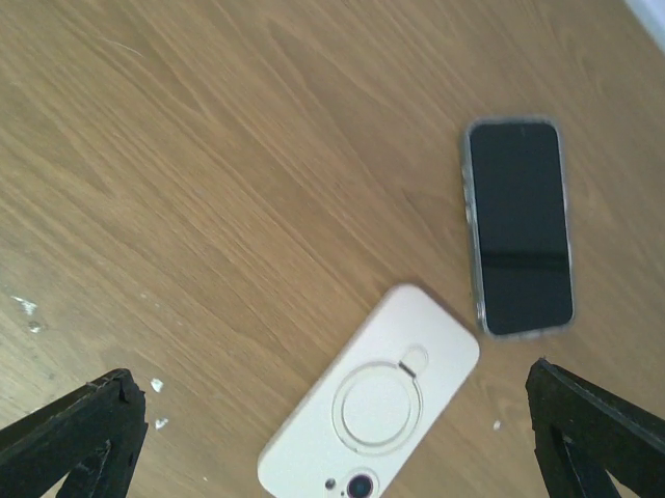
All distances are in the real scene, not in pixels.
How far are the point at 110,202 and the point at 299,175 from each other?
110mm

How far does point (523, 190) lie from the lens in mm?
277

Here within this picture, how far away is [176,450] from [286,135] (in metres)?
0.199

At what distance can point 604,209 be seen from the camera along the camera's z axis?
0.304 m

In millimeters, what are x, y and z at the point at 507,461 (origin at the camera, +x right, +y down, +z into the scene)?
(121, 147, 281)

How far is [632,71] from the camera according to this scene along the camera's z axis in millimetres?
313

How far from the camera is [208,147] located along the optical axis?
24.2 centimetres

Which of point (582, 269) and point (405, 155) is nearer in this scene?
point (405, 155)

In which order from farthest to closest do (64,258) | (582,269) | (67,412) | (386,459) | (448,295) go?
(582,269) > (448,295) > (386,459) > (64,258) > (67,412)

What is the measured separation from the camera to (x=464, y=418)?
0.275 metres

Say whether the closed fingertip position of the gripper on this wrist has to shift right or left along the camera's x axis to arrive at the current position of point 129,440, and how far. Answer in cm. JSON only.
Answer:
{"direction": "left", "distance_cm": 4.5}

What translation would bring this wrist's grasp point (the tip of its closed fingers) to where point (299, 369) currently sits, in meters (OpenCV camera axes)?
(-0.022, 0.041, 0.155)

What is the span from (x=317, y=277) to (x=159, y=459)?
0.456 feet

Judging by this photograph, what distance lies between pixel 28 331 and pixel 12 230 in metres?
0.055

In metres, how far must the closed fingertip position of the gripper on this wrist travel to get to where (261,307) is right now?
0.157

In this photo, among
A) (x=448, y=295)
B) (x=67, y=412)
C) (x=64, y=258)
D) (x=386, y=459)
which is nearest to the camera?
(x=67, y=412)

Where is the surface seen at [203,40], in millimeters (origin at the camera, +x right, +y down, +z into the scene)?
(-79, -127, 243)

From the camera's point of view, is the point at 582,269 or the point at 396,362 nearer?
the point at 396,362

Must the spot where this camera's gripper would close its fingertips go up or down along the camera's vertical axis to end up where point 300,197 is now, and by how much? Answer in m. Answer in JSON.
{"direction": "up", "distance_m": 0.066}

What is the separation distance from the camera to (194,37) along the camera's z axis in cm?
24.2

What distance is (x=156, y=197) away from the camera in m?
0.235

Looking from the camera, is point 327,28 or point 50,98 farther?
point 327,28

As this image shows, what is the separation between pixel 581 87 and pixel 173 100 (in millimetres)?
290

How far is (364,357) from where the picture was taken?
0.248 m

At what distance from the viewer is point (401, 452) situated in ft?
0.825

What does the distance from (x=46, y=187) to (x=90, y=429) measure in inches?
7.85

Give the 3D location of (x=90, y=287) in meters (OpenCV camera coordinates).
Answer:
(-0.136, 0.021, 0.226)
